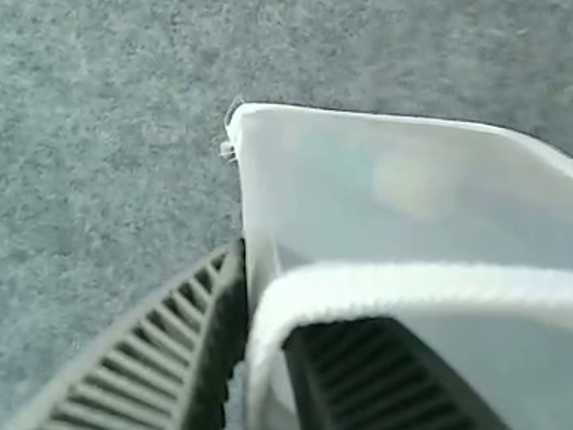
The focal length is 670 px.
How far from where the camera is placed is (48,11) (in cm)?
29.8

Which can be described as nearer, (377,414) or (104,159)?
(377,414)

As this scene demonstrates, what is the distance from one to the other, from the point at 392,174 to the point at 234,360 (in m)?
0.15

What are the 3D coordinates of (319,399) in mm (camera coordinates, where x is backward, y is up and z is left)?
(-93, -25, -5)

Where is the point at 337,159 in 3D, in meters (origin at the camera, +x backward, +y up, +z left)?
(-0.253, 0.021, -0.019)

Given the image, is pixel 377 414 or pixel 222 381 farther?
pixel 222 381

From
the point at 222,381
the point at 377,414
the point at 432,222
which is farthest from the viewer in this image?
the point at 432,222

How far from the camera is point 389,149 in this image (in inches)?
10.23

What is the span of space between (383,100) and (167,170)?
97 millimetres

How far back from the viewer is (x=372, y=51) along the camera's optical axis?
0.29 metres

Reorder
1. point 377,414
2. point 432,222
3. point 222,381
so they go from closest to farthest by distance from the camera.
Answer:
point 377,414, point 222,381, point 432,222

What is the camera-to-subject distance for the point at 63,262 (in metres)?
0.28

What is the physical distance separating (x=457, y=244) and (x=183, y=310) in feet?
0.49

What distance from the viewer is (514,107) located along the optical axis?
0.934ft

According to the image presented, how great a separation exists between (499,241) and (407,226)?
1.40 inches

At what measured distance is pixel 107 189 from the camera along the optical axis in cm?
28.4

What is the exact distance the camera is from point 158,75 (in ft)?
0.96

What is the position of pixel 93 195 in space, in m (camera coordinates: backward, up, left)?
(-0.283, 0.008, 0.080)

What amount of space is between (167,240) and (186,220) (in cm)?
1.1

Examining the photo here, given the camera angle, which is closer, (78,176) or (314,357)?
(314,357)

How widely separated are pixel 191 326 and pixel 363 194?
146 mm

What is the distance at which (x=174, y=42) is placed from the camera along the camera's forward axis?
0.29 meters

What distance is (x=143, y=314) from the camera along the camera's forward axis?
11.0 cm
